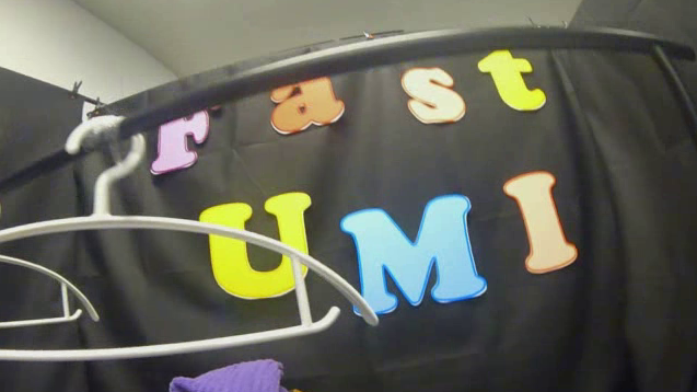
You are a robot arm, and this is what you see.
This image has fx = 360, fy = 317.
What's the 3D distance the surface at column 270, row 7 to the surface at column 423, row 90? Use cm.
The distance is about 190.2 cm.
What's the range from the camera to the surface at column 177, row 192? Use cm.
96.1 cm or so.
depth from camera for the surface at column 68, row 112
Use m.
The depth is 1.043 m.
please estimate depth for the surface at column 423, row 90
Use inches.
Its depth is about 40.7 in.
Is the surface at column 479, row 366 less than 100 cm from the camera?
yes
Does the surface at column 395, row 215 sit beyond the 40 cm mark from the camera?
yes
